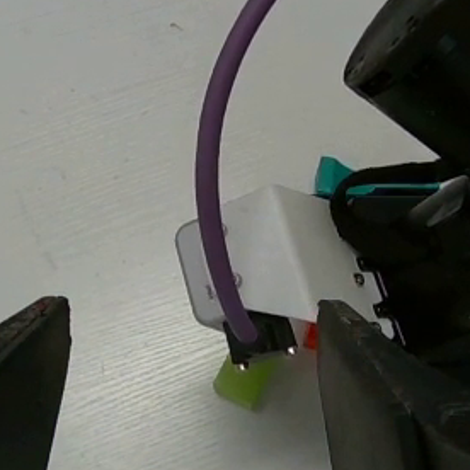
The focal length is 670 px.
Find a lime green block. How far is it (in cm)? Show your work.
Pixel: (244, 387)
Endpoints: (224, 364), (266, 387)
Span in pixels = √((266 - 224)² + (387 - 364)²) = 48 px
Physical span ≈ 2.7 cm
Distance from the camera = focal length · physical span / span in pixels = 670 · 2.7 / 48 = 37.7 cm
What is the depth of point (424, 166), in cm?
27.4
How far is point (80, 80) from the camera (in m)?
0.472
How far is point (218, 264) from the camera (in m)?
0.220
